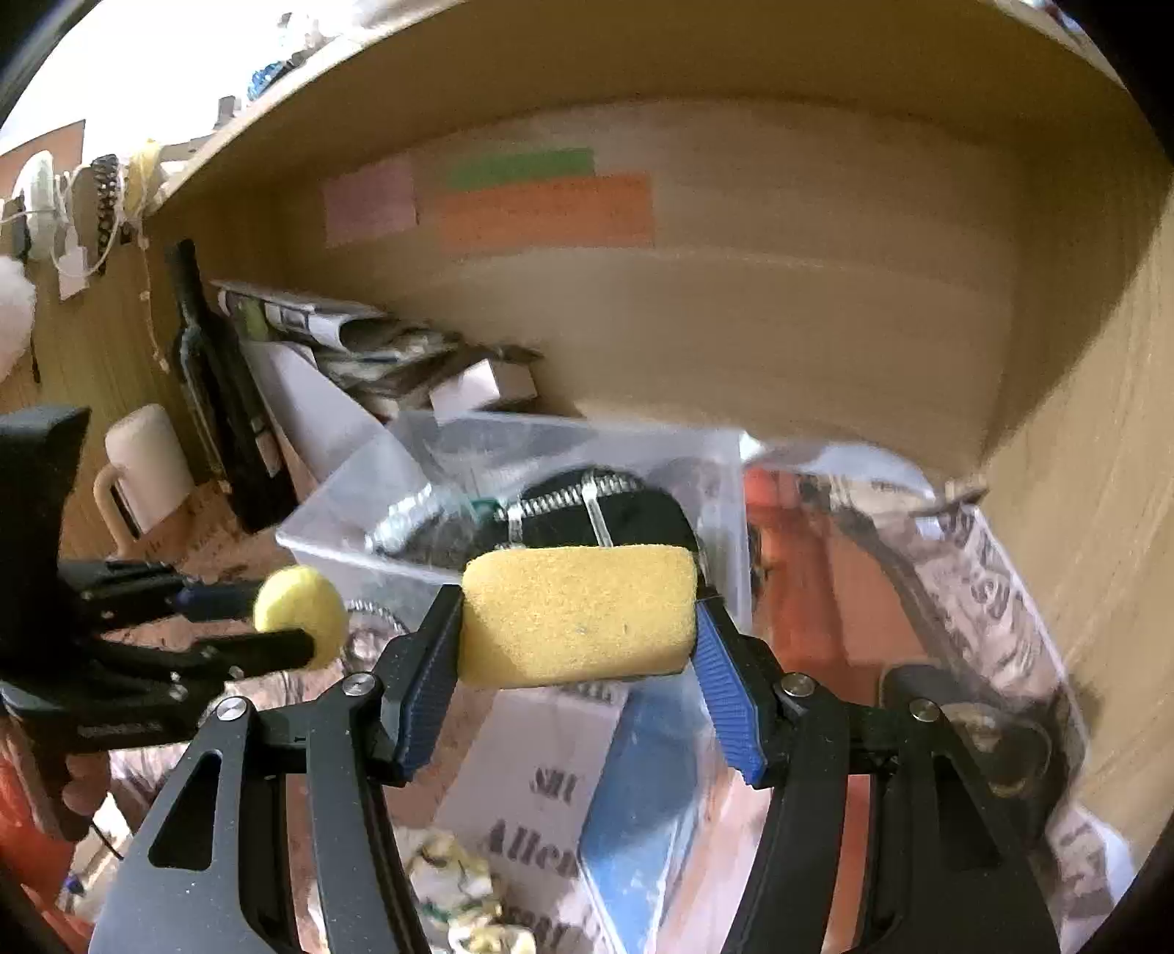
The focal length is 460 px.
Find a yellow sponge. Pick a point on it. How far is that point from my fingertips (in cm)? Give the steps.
Where the fingertips would meet: pixel (579, 614), depth ~ 12.9 cm
Yellow sponge: pixel (580, 613), depth ~ 10.4 cm
Ahead = object depth - fingertip depth = 10.4 - 12.9 = -2.5 cm
Right of the fingertips ~ 0.0 cm
Down from the fingertips ~ -0.7 cm
Distance = sqrt(ahead**2 + right**2 + down**2) = sqrt((-2.5)**2 + 0.0**2 + (-0.7)**2) = 2.6 cm
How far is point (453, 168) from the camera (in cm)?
33.7
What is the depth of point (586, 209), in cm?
32.5
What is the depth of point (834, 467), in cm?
35.5
